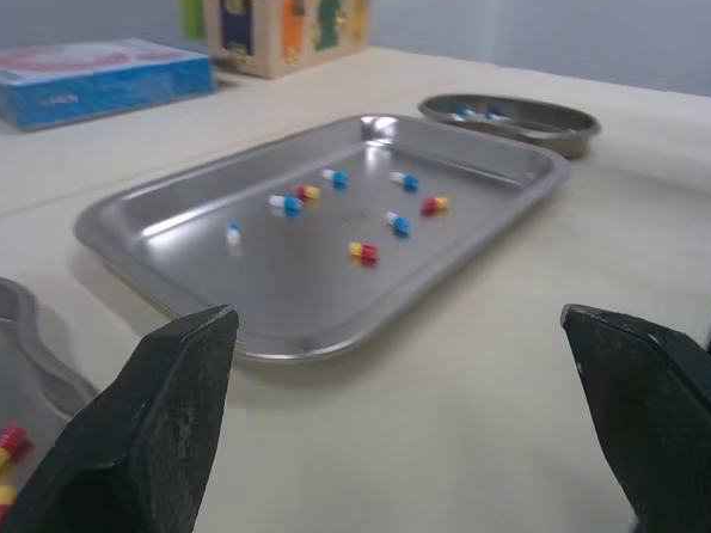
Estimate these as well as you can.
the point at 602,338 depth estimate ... 8.6 cm
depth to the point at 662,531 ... 6.8 cm
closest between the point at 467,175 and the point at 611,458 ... The point at 611,458
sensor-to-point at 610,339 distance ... 8.4 cm
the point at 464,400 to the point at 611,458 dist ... 10.5 cm
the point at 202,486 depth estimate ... 7.8 cm
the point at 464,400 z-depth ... 18.5 cm
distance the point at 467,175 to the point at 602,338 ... 31.3 cm
